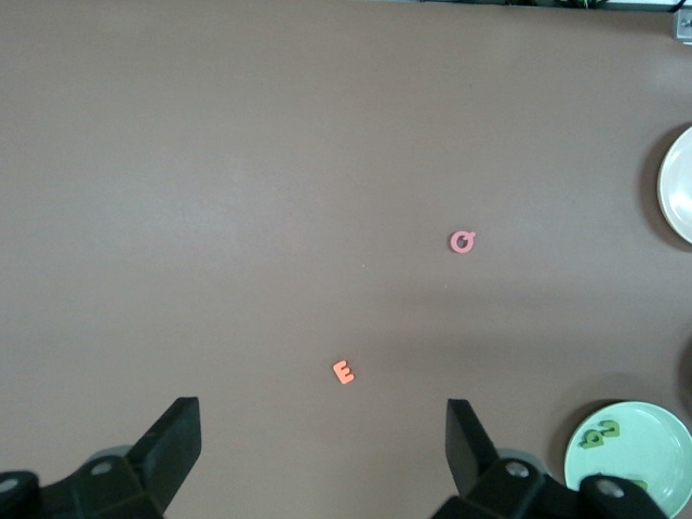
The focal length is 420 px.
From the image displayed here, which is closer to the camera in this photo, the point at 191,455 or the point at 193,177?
the point at 191,455

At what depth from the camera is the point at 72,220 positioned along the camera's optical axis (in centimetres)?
61.0

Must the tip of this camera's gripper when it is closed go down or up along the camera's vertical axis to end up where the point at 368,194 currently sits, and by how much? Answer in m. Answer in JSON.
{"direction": "up", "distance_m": 0.165}

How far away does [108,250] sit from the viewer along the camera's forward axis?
2.010 feet

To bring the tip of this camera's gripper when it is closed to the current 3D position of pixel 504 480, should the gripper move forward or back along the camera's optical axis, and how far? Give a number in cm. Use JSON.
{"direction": "back", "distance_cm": 6.4}

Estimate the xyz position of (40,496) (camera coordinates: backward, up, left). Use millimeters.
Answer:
(-100, -56, 74)

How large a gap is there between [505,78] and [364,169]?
9.74 inches

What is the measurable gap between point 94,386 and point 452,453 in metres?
0.645

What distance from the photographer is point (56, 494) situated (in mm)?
102

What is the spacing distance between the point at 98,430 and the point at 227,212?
1.251 ft

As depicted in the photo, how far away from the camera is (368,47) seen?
1.994ft

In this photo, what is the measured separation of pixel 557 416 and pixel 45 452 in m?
0.775

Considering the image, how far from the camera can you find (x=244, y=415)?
2.060 feet

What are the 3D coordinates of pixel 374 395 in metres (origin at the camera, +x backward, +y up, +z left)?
(-0.630, -0.197, -0.038)

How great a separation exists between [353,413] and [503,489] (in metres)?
0.561

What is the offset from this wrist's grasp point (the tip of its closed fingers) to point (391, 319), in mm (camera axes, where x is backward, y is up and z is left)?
(-461, -20, -74)

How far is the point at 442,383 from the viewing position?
0.631 metres

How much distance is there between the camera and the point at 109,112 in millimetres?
605

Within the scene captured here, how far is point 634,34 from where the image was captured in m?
0.615

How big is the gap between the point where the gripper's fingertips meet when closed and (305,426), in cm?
50.3

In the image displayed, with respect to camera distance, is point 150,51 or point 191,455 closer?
point 191,455

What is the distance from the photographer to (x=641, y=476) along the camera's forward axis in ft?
2.089

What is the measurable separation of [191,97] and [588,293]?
2.156ft

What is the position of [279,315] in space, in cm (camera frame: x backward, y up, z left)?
(-62.2, -7.6, 10.4)

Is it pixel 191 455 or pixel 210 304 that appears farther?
pixel 210 304
